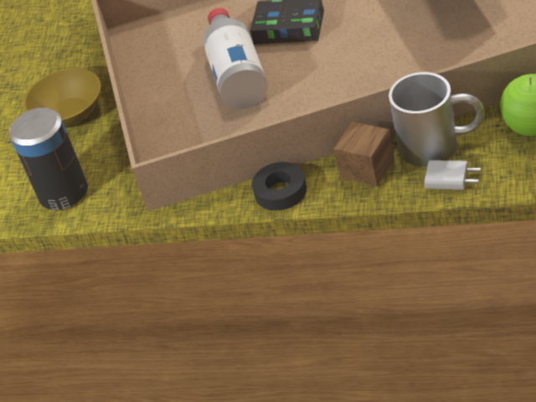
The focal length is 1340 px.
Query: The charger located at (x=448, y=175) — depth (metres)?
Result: 1.58
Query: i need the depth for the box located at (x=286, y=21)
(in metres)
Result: 1.82
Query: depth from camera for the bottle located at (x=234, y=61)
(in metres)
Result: 1.72
